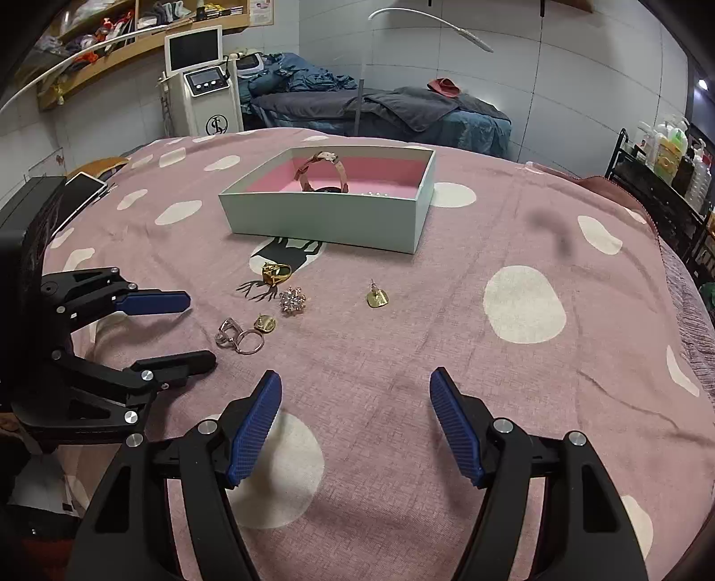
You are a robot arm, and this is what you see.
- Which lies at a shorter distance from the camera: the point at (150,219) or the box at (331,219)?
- The box at (331,219)
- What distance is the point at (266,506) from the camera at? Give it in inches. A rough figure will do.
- 3 inches
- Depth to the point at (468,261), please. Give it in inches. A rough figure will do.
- 8 inches
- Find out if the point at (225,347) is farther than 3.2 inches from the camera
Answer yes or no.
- Yes
